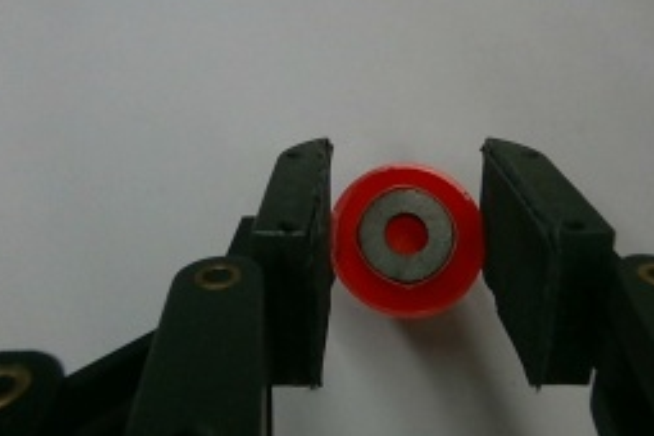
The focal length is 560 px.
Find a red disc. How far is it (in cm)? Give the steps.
Location: (409, 298)
Edge pixels: (409, 165), (409, 316)
Span in pixels = 316 - 165 = 151 px
Physical span ≈ 2.4 cm
Depth = focal length · physical span / span in pixels = 560 · 2.4 / 151 = 8.9 cm
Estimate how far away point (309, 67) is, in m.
0.149
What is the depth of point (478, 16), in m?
0.154
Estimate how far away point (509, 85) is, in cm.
14.4
